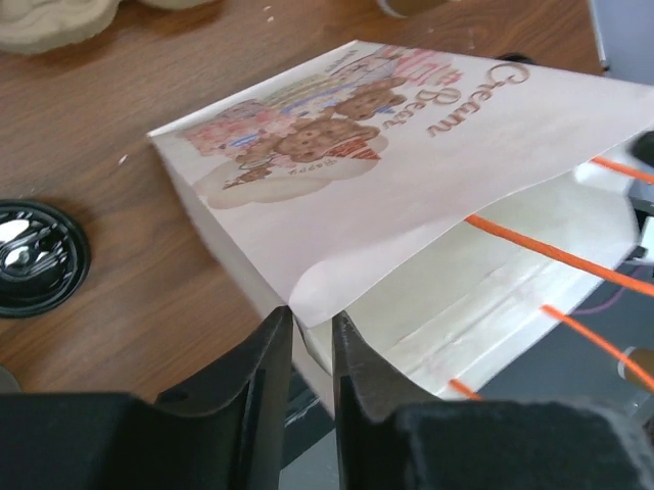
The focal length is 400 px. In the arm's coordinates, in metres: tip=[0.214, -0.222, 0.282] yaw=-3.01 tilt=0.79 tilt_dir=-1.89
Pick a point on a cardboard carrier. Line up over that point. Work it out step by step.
Cardboard carrier: pixel (341, 184)
Going straight down, the gripper lands at: (311, 314)
Error right in the picture ~ 0.031 m
Error up in the picture ~ 0.048 m
Picture right, in the arm's axes = (cos(yaw), sin(yaw)) = (cos(-3.01), sin(-3.01)) = (-0.991, -0.131)
Picture up, in the arm's axes = (-sin(yaw), cos(yaw)) = (0.131, -0.991)
Move = error right * picture right + error up * picture up = 0.031 * (-0.991, -0.131) + 0.048 * (0.131, -0.991) = (-0.024, -0.052) m
New position = tip + move = (0.214, -0.222) + (-0.024, -0.052) = (0.190, -0.274) m
Distance to move = sqrt((-0.024)**2 + (-0.052)**2) = 0.057 m
Lined up already (within 0.02 m)? 0.057 >= 0.02, so no
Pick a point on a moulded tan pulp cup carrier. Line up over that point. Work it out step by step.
Moulded tan pulp cup carrier: pixel (35, 26)
Going straight down, the gripper lands at: (311, 314)
Error right in the picture ~ -0.117 m
Error up in the picture ~ 0.153 m
Picture right, in the arm's axes = (cos(yaw), sin(yaw)) = (cos(-3.01), sin(-3.01)) = (-0.991, -0.131)
Picture up, in the arm's axes = (-sin(yaw), cos(yaw)) = (0.131, -0.991)
Move = error right * picture right + error up * picture up = -0.117 * (-0.991, -0.131) + 0.153 * (0.131, -0.991) = (0.136, -0.136) m
New position = tip + move = (0.214, -0.222) + (0.136, -0.136) = (0.350, -0.358) m
Distance to move = sqrt(0.136**2 + (-0.136)**2) = 0.192 m
Lined up already (within 0.02 m)? 0.192 >= 0.02, so no
